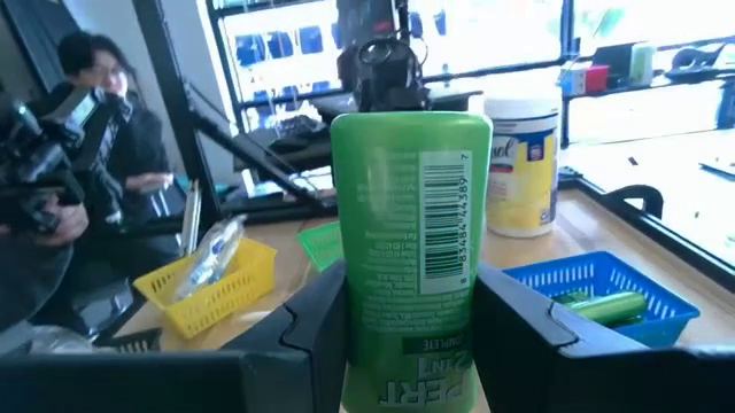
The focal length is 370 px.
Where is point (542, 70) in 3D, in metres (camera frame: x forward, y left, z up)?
(3.362, -1.526, 1.236)

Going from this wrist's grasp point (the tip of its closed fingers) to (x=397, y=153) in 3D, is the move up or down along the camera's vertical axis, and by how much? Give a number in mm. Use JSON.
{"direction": "up", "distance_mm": 29}

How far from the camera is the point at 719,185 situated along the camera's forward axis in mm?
2432

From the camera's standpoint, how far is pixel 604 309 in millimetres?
321

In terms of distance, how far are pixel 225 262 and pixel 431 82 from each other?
326.9cm

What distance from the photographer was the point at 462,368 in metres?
0.087

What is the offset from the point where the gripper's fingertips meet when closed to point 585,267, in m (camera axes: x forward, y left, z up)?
(0.288, -0.215, -0.047)

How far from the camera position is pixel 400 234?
0.079 metres

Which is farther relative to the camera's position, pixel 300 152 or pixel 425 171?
pixel 300 152

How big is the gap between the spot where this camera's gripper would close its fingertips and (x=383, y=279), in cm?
2.9

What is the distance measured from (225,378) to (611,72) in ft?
8.485

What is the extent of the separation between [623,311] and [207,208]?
2.244 ft

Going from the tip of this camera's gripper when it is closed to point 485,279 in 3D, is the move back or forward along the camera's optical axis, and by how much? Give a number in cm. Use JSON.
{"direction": "back", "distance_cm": 2.3}

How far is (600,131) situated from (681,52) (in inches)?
44.68

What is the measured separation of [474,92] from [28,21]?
260.2 cm

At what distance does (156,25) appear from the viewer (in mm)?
613

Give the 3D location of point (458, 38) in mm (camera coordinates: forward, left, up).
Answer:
(3319, -754, 1506)

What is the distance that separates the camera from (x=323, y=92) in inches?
135.26

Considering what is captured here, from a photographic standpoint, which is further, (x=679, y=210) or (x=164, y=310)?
(x=679, y=210)

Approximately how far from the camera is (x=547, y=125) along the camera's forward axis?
0.495 meters

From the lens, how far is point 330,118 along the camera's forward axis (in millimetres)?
1209

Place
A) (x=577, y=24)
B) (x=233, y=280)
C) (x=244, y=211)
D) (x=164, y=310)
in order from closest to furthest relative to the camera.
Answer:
(x=164, y=310)
(x=233, y=280)
(x=244, y=211)
(x=577, y=24)

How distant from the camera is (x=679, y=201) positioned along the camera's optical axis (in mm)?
2295

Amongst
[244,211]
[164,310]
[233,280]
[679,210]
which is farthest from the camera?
[679,210]

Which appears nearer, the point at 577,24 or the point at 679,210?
the point at 679,210

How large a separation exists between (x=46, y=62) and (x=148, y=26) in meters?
2.265

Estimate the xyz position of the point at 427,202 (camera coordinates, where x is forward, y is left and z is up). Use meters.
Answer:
(0.078, -0.011, 0.001)
